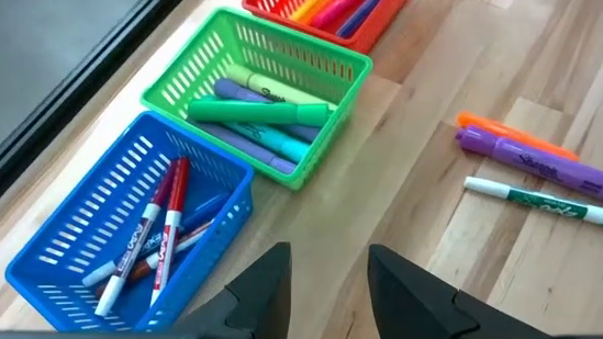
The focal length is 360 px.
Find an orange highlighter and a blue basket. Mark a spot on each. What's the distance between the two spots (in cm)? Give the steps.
Orange highlighter: pixel (515, 134), depth ≈ 26.9 cm
Blue basket: pixel (114, 237), depth ≈ 29.0 cm
Gap in the image plane ≈ 32.6 cm
Depth gap = 29.0 - 26.9 = 2.1 cm
Total distance = √(gap in the image plane² + depth gap²) = √(32.6² + 2.1²) = 32.7 cm
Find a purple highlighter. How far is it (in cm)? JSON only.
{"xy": [548, 166], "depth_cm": 25.2}
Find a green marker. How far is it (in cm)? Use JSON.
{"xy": [559, 205], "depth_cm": 24.5}
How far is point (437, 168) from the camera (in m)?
0.28
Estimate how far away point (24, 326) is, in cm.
28.4
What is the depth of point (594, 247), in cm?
23.8
